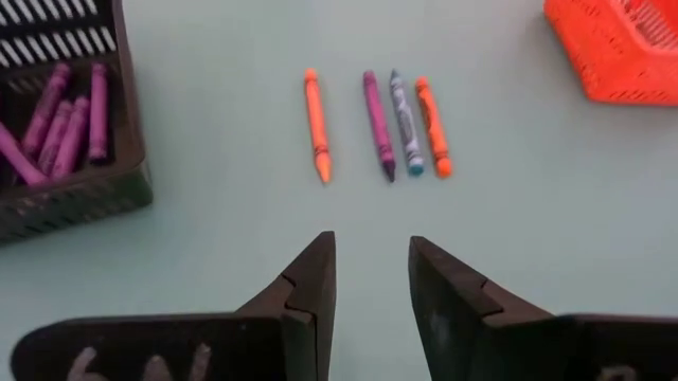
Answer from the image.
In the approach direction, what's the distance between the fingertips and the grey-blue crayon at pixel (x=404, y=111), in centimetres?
Estimated 14.1 centimetres.
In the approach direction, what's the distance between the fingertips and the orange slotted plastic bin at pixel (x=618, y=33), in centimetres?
Estimated 17.0 centimetres.
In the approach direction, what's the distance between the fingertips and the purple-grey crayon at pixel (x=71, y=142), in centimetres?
Estimated 9.6 centimetres.
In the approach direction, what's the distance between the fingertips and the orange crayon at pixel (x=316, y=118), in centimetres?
Estimated 12.9 centimetres.
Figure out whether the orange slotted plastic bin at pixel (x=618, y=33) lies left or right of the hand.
Looks like right.
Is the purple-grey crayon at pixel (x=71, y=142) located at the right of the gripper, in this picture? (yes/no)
no
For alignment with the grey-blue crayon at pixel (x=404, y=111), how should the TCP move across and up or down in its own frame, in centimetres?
To line the gripper up with the grey-blue crayon at pixel (x=404, y=111) in its own frame, it should move 2.9 centimetres to the right and 2.4 centimetres up.
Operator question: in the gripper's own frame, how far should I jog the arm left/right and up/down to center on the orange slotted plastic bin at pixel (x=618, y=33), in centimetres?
Go 18.3 centimetres to the right and 7.6 centimetres up.
